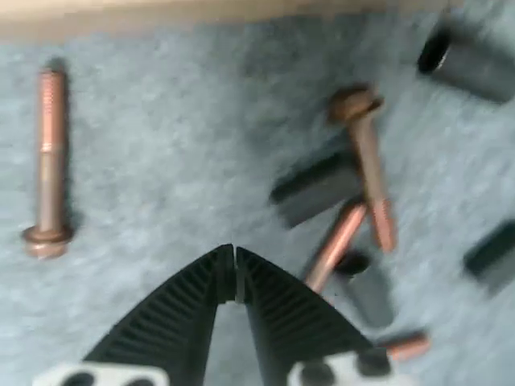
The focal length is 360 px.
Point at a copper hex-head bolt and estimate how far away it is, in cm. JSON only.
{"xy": [47, 239], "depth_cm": 14.9}
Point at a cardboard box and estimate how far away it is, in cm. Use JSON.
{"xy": [43, 19], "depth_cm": 13.5}
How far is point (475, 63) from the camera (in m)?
0.130
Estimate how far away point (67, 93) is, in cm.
14.4
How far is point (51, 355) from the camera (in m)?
0.189
